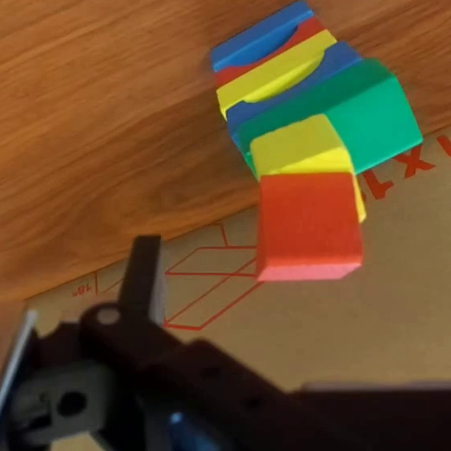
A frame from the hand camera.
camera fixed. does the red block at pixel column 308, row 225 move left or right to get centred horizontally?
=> left
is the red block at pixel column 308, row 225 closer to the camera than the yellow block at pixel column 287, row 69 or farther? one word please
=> closer
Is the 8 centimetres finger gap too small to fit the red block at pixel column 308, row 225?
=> no
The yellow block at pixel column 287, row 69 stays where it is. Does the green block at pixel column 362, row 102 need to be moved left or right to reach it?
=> left
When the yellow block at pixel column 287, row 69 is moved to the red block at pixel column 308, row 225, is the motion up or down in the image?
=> down
